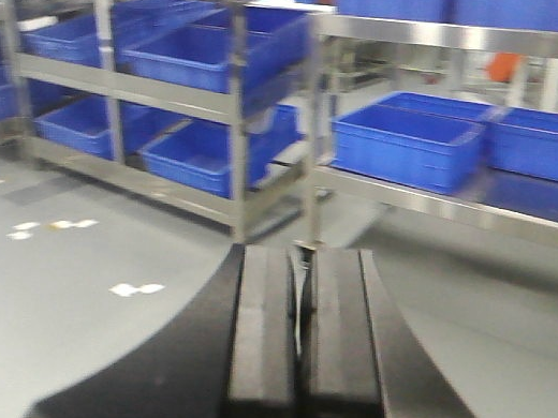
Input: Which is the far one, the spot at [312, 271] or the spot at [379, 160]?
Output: the spot at [379, 160]
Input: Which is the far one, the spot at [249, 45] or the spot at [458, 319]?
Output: the spot at [249, 45]
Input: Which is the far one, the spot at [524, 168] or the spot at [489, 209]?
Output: the spot at [524, 168]
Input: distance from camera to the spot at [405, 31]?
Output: 1.41 m
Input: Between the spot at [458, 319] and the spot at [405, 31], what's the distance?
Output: 0.87 m
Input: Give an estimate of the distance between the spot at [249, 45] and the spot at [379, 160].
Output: 0.68 m
